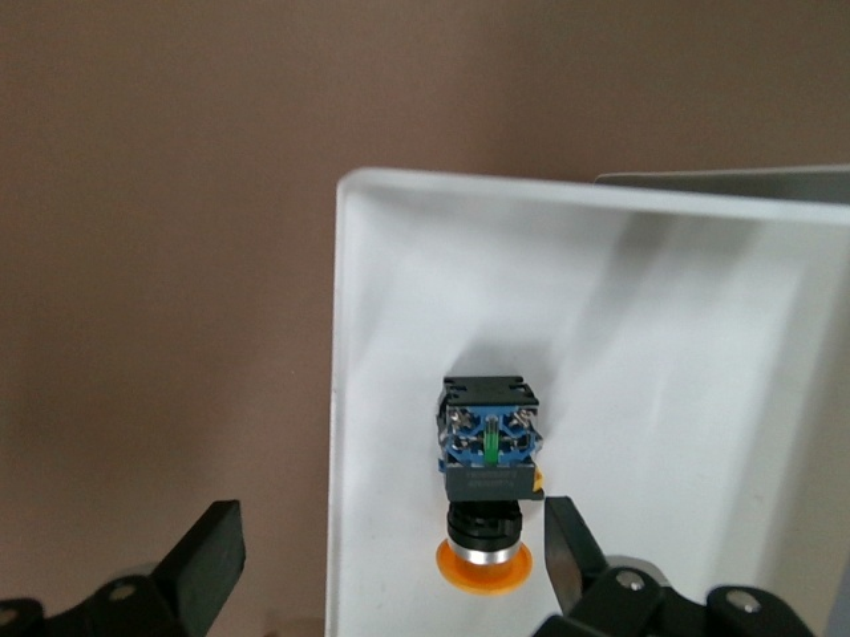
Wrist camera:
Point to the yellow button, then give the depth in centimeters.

(489, 474), 19.0 centimeters

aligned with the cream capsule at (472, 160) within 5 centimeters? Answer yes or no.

Not found

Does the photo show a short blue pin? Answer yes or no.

No

